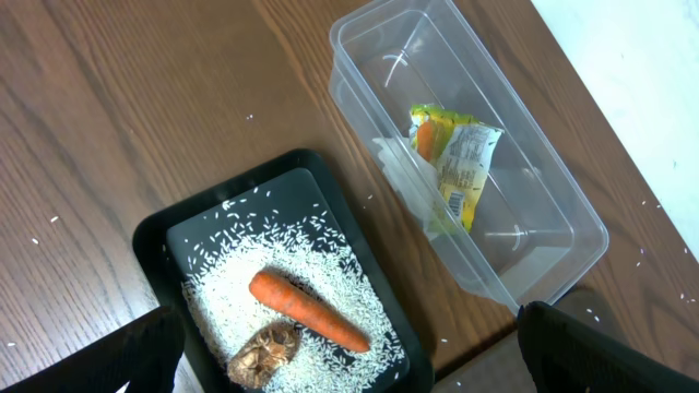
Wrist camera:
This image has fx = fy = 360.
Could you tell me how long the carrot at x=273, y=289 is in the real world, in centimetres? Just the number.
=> 13.1
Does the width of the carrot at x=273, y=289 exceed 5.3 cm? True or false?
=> false
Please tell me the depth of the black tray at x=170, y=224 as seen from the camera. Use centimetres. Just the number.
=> 34.1
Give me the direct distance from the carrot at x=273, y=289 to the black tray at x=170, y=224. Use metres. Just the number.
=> 0.119
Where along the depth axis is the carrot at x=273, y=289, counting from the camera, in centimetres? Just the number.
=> 33.2
